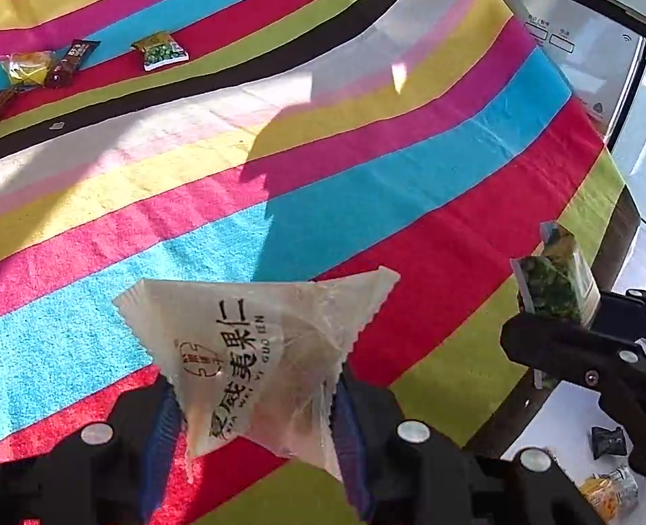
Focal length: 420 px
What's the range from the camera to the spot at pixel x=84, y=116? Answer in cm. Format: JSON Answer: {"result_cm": 30.9}
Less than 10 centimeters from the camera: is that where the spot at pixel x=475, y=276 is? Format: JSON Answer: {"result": false}
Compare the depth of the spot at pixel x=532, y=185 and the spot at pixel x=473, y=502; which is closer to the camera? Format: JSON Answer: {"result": "spot at pixel x=473, y=502"}
